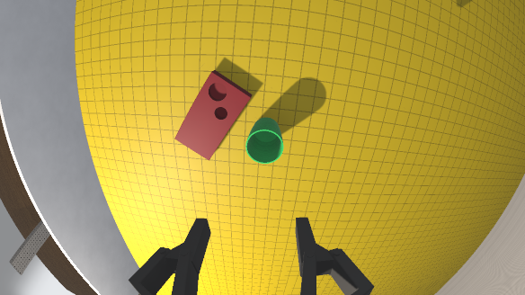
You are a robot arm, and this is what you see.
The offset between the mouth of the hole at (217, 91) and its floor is 0.4 in.
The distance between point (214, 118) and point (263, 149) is 3.2 in.
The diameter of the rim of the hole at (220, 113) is 0.7 in.
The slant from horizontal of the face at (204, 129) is 0 degrees.
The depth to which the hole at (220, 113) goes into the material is 0.5 in.
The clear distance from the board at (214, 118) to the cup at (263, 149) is 1.0 in.
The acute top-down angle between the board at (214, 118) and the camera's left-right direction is 55 degrees.
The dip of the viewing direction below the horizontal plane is 64 degrees.
